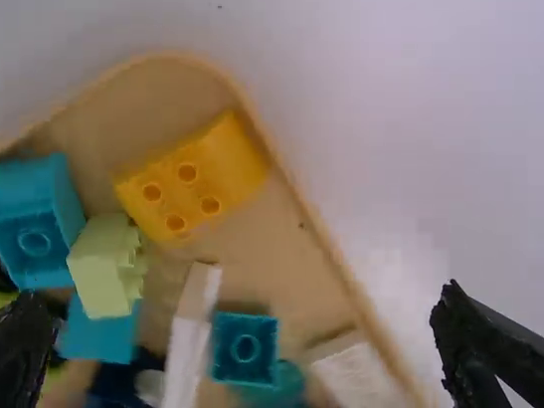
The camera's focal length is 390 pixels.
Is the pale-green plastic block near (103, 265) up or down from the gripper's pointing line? down
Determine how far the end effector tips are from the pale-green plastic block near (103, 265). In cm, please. 8.2 centimeters
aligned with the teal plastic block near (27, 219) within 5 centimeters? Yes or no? no
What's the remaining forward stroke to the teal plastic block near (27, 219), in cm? 6.4 centimeters
